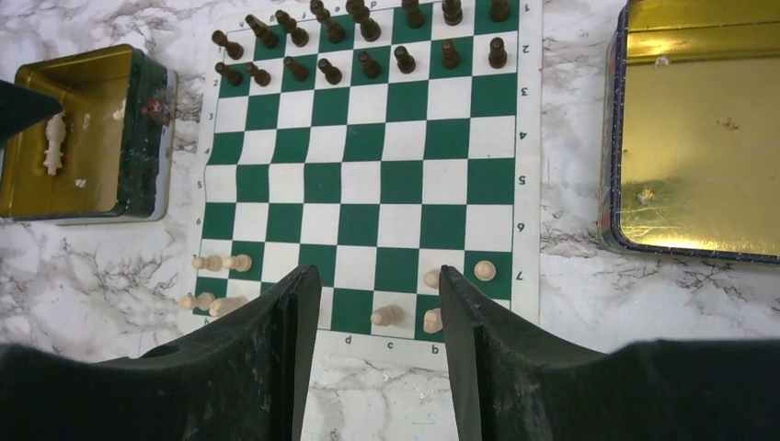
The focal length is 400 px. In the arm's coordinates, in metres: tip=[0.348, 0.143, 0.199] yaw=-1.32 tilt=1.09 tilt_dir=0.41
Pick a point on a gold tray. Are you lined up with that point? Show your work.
Gold tray: pixel (692, 128)
Where the gripper would land if lowered vertically: (452, 287)
Gap right in the image ~ 0.177 m
Gap up in the image ~ 0.108 m
Image right, in the arm's axes = (cos(yaw), sin(yaw)) = (cos(-1.32), sin(-1.32)) = (0.248, -0.969)
Image up, in the arm's axes = (-sin(yaw), cos(yaw)) = (0.969, 0.248)
Move = gap right * image right + gap up * image up = 0.177 * (0.248, -0.969) + 0.108 * (0.969, 0.248) = (0.149, -0.145) m
Goal = tip + move = (0.348, 0.143) + (0.149, -0.145) = (0.497, -0.002) m
Distance to move = sqrt(0.149**2 + (-0.145)**2) = 0.208 m
Lined up (within 0.02 m)? 0.208 >= 0.02, so no
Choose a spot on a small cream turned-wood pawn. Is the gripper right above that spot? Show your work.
Small cream turned-wood pawn: pixel (388, 314)
Where the gripper would land if lowered vertically: (452, 287)
Gap right in the image ~ -0.047 m
Gap up in the image ~ -0.021 m
Image right, in the arm's axes = (cos(yaw), sin(yaw)) = (cos(-1.32), sin(-1.32)) = (0.248, -0.969)
Image up, in the arm's axes = (-sin(yaw), cos(yaw)) = (0.969, 0.248)
Move = gap right * image right + gap up * image up = -0.047 * (0.248, -0.969) + (-0.021) * (0.969, 0.248) = (-0.032, 0.040) m
Goal = tip + move = (0.348, 0.143) + (-0.032, 0.040) = (0.316, 0.183) m
Distance to move = sqrt((-0.032)**2 + 0.040**2) = 0.051 m
Lined up (within 0.02 m)? 0.051 >= 0.02, so no
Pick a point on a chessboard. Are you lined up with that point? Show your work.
Chessboard: pixel (366, 165)
Where the gripper would land if lowered vertically: (452, 287)
Gap right in the image ~ -0.070 m
Gap up in the image ~ 0.107 m
Image right, in the arm's axes = (cos(yaw), sin(yaw)) = (cos(-1.32), sin(-1.32)) = (0.248, -0.969)
Image up, in the arm's axes = (-sin(yaw), cos(yaw)) = (0.969, 0.248)
Move = gap right * image right + gap up * image up = -0.070 * (0.248, -0.969) + 0.107 * (0.969, 0.248) = (0.086, 0.094) m
Goal = tip + move = (0.348, 0.143) + (0.086, 0.094) = (0.434, 0.237) m
Distance to move = sqrt(0.086**2 + 0.094**2) = 0.127 m
Lined up (within 0.02 m)? 0.127 >= 0.02, so no
